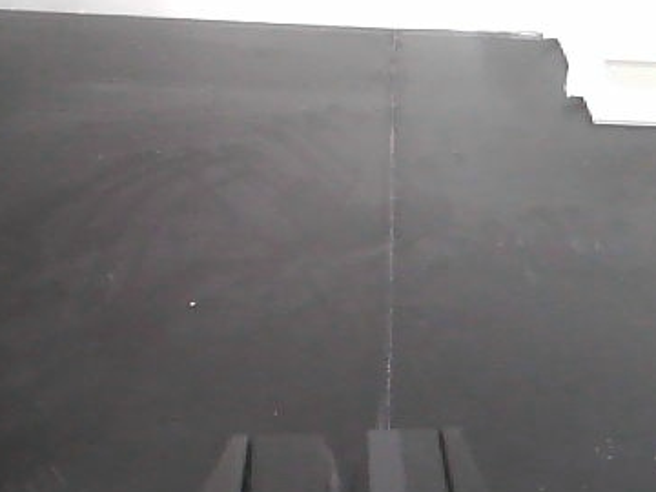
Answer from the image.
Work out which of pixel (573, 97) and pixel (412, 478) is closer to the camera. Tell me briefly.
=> Pixel (412, 478) is the nearer one.
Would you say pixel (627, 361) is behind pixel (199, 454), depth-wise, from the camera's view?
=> yes
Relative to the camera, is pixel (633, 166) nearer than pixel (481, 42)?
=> yes
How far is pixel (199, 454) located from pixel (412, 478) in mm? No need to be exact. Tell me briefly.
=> 243 millimetres or so.
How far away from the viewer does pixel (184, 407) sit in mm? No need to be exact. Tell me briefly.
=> The camera is 352 millimetres from pixel (184, 407).
